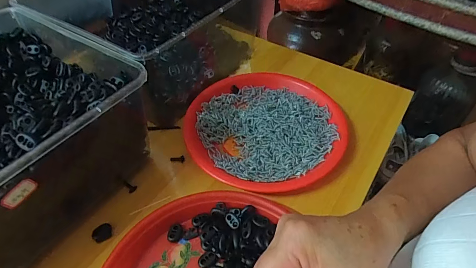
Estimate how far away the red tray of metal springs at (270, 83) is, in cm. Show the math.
Edges: (182, 133), (349, 133)
True size ≈ 24.1 cm
Size in pixels = 349 - 182 = 167 px
Focal length ≈ 300 px
Distance from the camera = focal length · true size / size in pixels = 300 · 24.1 / 167 = 43.3 cm
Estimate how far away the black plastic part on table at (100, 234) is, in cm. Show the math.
Edges: (91, 233), (112, 233)
True size ≈ 2.4 cm
Size in pixels = 112 - 91 = 21 px
Distance from the camera = focal length · true size / size in pixels = 300 · 2.4 / 21 = 34.3 cm
